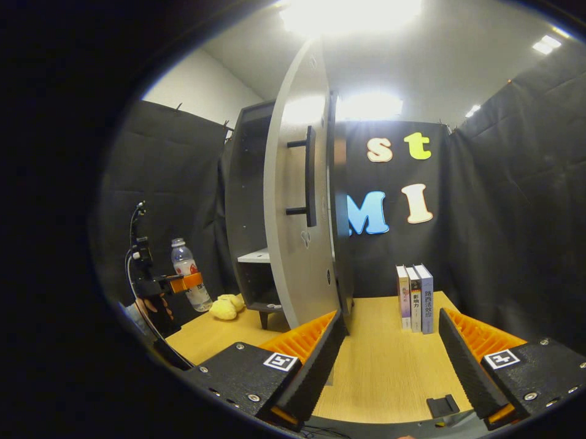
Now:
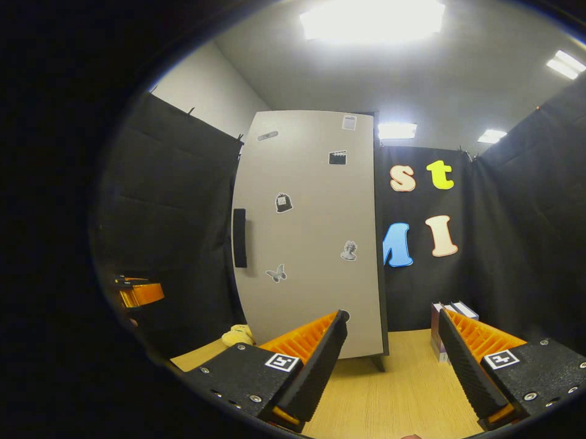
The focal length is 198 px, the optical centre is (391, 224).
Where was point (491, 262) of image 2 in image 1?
[467, 230]
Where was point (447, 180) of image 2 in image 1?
[424, 151]
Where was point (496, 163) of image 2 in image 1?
[471, 134]
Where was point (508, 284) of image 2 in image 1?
[483, 252]
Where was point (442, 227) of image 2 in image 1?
[418, 195]
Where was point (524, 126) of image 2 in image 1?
[497, 99]
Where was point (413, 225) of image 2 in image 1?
[389, 194]
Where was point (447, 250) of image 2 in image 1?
[422, 217]
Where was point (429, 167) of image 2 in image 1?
[406, 139]
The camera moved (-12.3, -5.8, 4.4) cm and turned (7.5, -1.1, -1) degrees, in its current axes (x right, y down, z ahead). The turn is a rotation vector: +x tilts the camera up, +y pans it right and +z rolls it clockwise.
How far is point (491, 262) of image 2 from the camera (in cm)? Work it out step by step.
Match in image 1: (467, 230)
Lens distortion: too large to triangulate
Depth by eye ≈ 103.7 cm
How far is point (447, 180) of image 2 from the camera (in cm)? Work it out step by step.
Match in image 1: (424, 151)
Lens distortion: too large to triangulate
Depth by eye ≈ 129.2 cm
